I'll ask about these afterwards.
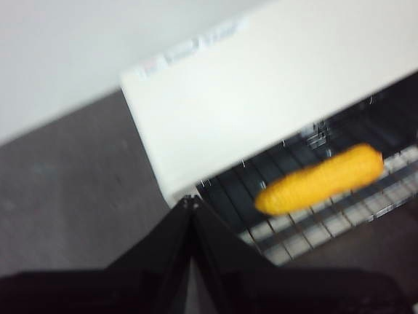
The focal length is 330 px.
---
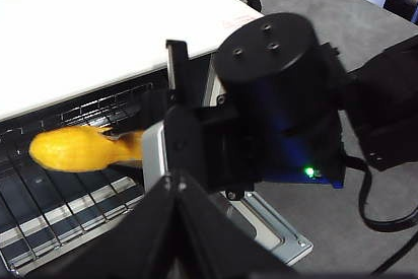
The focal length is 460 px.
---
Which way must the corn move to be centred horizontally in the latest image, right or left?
Right

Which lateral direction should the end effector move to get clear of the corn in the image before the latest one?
Left

